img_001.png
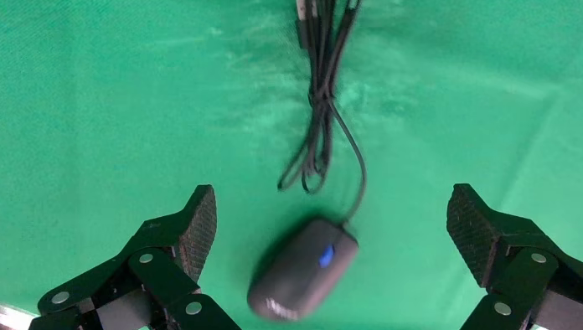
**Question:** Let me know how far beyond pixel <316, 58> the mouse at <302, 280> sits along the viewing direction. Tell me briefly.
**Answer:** 4.5 centimetres behind.

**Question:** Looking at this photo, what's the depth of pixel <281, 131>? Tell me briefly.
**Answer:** 24.2 centimetres or so.

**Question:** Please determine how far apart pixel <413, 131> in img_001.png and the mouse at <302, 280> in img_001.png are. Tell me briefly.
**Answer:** Just about 13.3 centimetres.

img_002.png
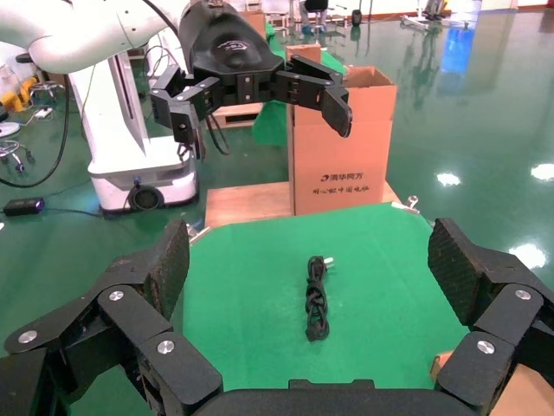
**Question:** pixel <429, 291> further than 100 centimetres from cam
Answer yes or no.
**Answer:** No.

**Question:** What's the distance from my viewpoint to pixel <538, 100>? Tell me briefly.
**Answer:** The camera is 307.8 centimetres from pixel <538, 100>.

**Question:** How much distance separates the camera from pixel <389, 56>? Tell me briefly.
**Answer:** It's 436.3 centimetres away.

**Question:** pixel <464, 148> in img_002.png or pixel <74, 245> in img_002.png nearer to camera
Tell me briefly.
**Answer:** Pixel <74, 245> in img_002.png is closest.

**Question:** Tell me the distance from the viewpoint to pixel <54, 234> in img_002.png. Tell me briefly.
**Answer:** Roughly 213.9 centimetres.

